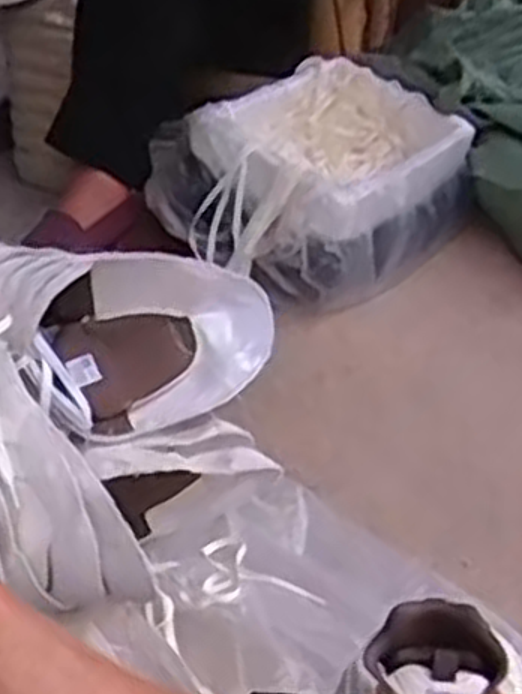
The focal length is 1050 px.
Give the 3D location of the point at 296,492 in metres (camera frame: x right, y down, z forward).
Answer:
(0.037, 0.152, 1.091)

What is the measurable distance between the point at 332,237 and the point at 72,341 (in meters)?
0.430

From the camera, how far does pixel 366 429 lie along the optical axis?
1173 mm

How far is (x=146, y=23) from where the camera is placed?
1.447m

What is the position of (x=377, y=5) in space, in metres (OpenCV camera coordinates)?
(0.170, -0.499, 1.659)

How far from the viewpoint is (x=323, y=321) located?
133.3 centimetres

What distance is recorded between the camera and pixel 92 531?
2.412 feet

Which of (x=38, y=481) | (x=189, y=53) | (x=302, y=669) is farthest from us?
(x=189, y=53)

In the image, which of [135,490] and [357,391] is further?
[357,391]

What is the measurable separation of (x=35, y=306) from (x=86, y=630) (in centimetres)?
27.3

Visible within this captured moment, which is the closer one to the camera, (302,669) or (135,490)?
(302,669)

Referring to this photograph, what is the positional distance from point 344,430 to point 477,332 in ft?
1.036

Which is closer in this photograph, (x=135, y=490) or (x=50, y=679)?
(x=50, y=679)

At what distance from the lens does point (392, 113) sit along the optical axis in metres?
1.513

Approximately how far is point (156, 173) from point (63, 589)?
2.690 feet

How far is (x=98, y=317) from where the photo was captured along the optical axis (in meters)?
0.947

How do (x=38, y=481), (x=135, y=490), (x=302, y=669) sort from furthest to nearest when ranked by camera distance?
(x=135, y=490) > (x=302, y=669) > (x=38, y=481)

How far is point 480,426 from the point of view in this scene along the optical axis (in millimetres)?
1196

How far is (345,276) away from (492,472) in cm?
32.8

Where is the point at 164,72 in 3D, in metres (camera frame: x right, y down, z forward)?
(-0.133, -0.365, 1.484)

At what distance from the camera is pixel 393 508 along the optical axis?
43.11 inches

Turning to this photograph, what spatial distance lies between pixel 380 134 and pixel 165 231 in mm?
346

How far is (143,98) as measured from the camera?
147.7 cm
